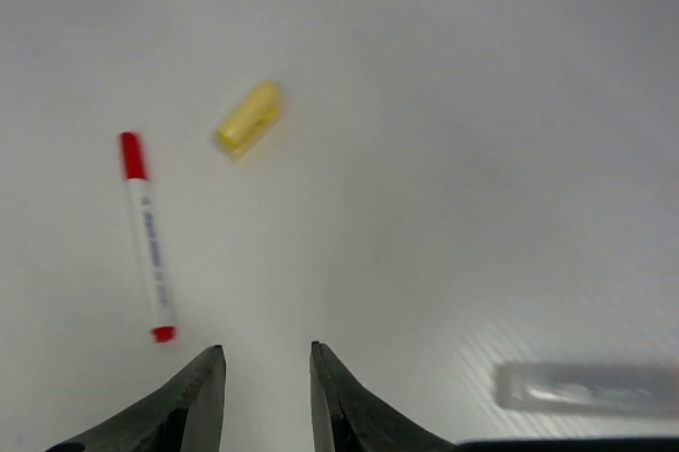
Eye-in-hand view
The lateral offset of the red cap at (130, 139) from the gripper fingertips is 8 centimeters to the left.
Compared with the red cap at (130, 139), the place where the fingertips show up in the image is lower.
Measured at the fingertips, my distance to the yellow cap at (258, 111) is 17 centimeters.
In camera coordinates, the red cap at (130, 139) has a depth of 29 centimeters.
